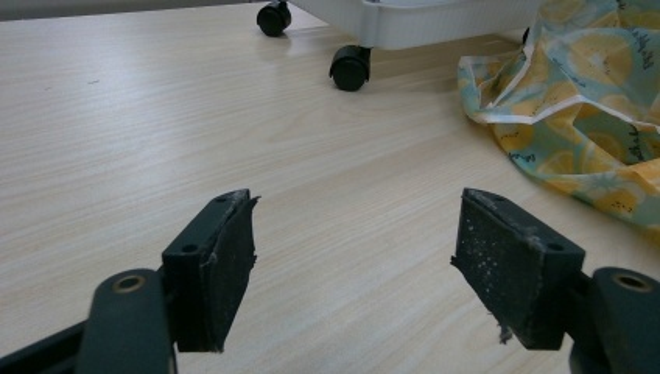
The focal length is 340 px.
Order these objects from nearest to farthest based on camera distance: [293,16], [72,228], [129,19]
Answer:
[72,228] < [129,19] < [293,16]

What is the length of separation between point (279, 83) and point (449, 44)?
256 millimetres

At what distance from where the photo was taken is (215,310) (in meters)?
0.07

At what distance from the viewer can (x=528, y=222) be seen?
7.5cm

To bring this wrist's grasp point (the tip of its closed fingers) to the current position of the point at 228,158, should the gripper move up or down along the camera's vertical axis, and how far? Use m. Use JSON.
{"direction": "up", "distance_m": 0.026}

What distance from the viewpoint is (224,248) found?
0.247 ft

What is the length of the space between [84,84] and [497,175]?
34.3 cm

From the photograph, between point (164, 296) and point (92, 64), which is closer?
point (164, 296)

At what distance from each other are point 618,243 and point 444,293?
0.397 ft

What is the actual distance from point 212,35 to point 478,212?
0.41 m

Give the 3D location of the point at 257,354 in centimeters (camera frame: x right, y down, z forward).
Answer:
(-2.8, 6.6, 13.2)

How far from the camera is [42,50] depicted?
0.33 metres

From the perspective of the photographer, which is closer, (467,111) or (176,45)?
(467,111)

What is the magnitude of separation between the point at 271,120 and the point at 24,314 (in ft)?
0.61

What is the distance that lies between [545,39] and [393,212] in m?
0.19

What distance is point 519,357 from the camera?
0.459ft

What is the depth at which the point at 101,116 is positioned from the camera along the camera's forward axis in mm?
253

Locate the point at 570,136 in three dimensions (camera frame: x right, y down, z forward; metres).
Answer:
(0.160, -0.033, 0.221)

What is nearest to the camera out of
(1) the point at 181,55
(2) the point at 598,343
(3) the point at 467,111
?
(2) the point at 598,343

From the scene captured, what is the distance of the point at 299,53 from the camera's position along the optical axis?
0.38m

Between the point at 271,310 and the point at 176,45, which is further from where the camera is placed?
the point at 176,45

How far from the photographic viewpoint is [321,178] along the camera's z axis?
22.0cm

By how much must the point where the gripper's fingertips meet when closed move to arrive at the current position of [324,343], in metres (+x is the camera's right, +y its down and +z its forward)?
(-0.012, 0.058, 0.026)

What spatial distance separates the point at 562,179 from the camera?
21.7 centimetres

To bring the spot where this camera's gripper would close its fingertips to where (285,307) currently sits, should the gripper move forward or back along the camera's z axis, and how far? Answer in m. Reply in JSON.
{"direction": "forward", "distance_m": 0.036}

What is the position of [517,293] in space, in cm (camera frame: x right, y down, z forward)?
(4.1, 2.3, 7.3)

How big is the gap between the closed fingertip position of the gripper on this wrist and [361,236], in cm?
7.6
